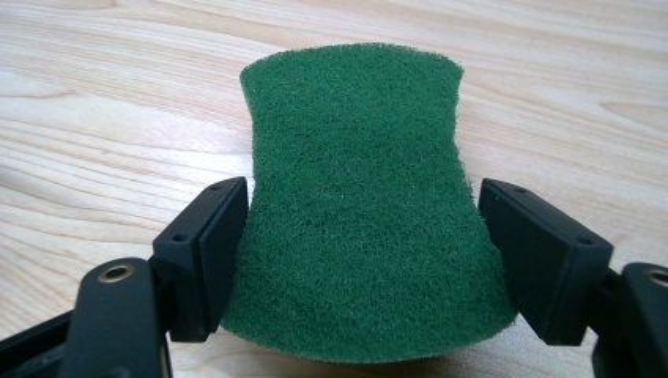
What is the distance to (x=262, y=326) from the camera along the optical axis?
79mm

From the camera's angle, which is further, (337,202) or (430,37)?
(430,37)

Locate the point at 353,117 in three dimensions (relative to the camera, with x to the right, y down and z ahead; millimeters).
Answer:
(5, -19, 90)

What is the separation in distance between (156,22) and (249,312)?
0.171 metres

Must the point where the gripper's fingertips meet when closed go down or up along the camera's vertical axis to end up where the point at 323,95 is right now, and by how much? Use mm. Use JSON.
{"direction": "up", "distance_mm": 32}

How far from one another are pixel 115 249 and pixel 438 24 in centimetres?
17.9

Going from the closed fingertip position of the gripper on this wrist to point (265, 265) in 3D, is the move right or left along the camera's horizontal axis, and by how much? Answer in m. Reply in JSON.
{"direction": "left", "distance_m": 0.025}

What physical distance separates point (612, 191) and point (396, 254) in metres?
0.107

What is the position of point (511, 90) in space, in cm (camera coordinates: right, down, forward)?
(8.1, -4.5, 15.5)

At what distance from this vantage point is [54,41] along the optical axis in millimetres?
176

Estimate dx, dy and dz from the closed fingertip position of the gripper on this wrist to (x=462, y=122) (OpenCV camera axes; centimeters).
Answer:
(4.7, -3.5, 3.6)

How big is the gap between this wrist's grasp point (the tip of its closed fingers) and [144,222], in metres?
0.081

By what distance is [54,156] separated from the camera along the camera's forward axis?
0.467 ft

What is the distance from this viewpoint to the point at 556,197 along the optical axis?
130 mm

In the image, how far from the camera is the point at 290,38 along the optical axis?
17.3cm

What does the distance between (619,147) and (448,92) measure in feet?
0.313

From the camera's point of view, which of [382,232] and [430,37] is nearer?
[382,232]

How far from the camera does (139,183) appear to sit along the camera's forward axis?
13.5 centimetres

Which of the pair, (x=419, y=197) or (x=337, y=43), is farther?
(x=337, y=43)

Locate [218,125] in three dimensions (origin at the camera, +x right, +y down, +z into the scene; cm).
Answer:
(-5.0, -2.8, 14.8)

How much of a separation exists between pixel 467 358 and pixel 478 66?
128 millimetres

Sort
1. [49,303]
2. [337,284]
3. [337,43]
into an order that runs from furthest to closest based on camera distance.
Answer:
[337,43] → [49,303] → [337,284]

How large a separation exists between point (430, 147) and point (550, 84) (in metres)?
0.106

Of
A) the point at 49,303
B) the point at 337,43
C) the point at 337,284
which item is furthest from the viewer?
the point at 337,43

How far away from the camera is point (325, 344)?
0.241 ft

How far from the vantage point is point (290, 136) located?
90 millimetres

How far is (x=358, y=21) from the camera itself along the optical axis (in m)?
0.178
